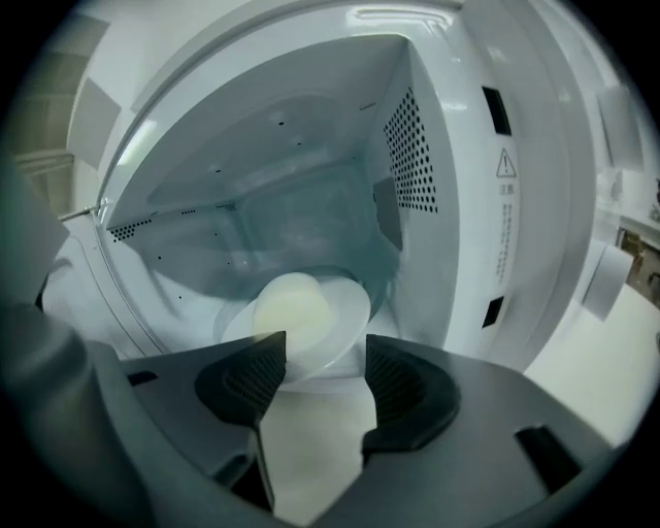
(1) Let me know the depth of the point at (269, 349). Reply in plain English.
Solution: The point at (269, 349) sits 7.5 cm from the camera.
(2) How far does the camera sit from the point at (208, 210)? Reply in plain English.
Solution: The z-distance from the camera to the point at (208, 210) is 24.5 cm.
(3) Please report the distance between the lens and the point at (211, 252). Reply in plain English.
Solution: The range from the camera to the point at (211, 252) is 26.3 cm.
(4) distance from the point at (269, 349) to the point at (464, 331)? Reply in plain English.
Solution: As the crow flies, the point at (269, 349) to the point at (464, 331) is 11.3 cm.
(5) Check: the point at (373, 330) nearer than 21 cm to camera? (yes/no)
Solution: yes
(6) Work out whether the point at (224, 210) or the point at (464, 331) is the more distant one. Reply in plain English.
Solution: Between the point at (224, 210) and the point at (464, 331), the one lying at greater depth is the point at (224, 210).
